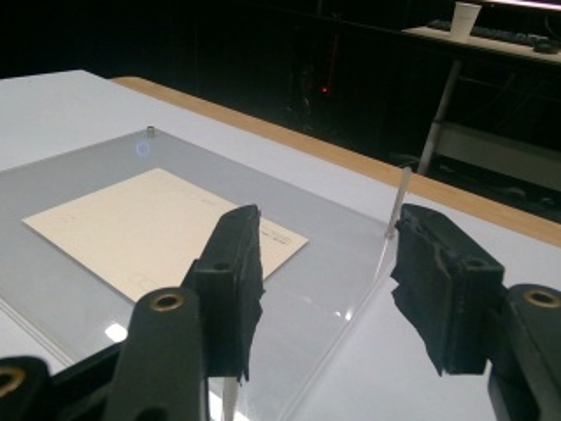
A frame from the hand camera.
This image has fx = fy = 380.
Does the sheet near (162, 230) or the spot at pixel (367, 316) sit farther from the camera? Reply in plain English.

My answer is the sheet near (162, 230).

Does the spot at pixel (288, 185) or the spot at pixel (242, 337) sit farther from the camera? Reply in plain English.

My answer is the spot at pixel (288, 185).

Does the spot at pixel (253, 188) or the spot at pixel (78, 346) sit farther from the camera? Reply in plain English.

My answer is the spot at pixel (253, 188).

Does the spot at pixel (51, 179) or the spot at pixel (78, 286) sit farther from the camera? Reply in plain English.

My answer is the spot at pixel (51, 179).

